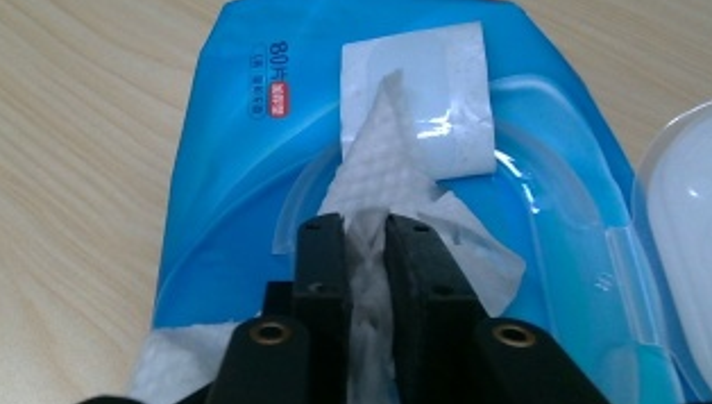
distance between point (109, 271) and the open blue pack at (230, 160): 7.5 cm.
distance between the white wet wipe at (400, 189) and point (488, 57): 4.9 cm.
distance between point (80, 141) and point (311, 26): 11.6 cm.
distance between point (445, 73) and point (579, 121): 3.6 cm.
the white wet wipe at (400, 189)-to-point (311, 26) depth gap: 3.2 cm.
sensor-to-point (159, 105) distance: 20.9 cm.
